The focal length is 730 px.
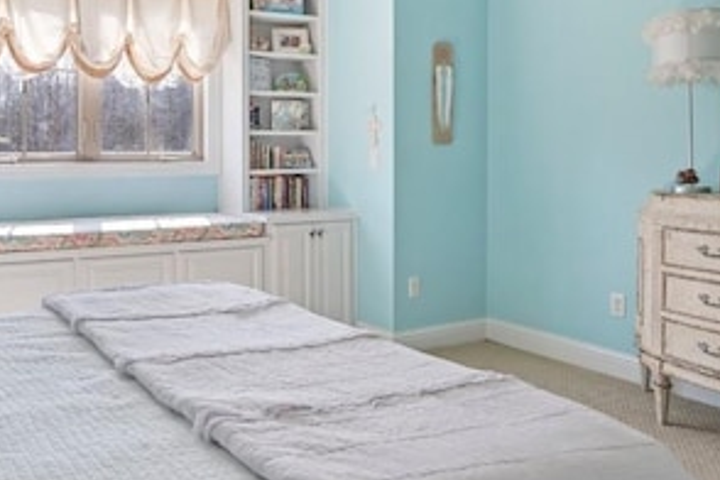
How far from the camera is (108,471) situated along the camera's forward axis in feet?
3.33

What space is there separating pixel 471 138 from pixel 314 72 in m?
1.10

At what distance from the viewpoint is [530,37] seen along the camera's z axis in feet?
14.5

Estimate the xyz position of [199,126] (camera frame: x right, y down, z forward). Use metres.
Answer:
(-1.06, -0.75, 4.62)

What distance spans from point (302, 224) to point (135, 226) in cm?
103

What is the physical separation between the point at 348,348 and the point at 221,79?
3360 mm

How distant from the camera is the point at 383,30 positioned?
14.1 feet

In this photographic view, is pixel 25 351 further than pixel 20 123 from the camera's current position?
No

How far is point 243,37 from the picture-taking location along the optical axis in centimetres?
443

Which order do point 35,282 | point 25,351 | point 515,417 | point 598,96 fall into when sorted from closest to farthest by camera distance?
point 515,417 < point 25,351 < point 35,282 < point 598,96

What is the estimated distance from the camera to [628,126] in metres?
4.00

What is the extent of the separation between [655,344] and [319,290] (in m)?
1.81

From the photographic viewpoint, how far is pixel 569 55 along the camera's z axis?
424 cm

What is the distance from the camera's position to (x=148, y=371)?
1389mm

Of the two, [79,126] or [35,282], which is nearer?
[35,282]

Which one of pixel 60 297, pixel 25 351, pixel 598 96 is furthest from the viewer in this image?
pixel 598 96

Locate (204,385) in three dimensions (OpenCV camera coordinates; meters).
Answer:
(-0.29, 0.26, 1.33)

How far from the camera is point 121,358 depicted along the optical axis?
1.47m

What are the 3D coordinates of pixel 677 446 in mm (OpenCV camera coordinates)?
(1202, 796, 3306)

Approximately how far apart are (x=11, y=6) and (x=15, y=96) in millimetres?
529

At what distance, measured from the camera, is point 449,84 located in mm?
4521

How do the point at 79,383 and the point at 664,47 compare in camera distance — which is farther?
the point at 664,47

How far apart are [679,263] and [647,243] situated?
0.16 meters
